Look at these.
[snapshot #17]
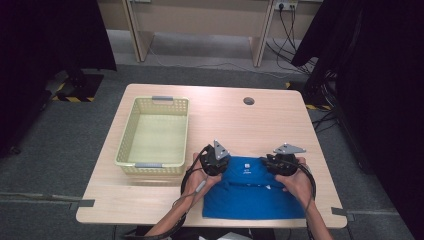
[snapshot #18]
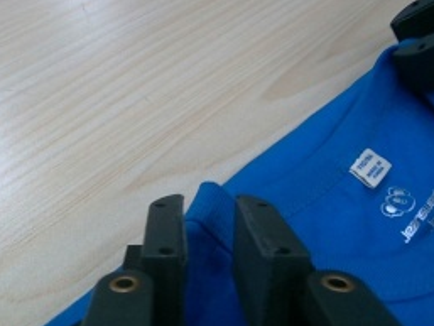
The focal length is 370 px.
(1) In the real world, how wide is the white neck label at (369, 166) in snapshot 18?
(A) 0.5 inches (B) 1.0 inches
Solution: (A) 0.5 inches
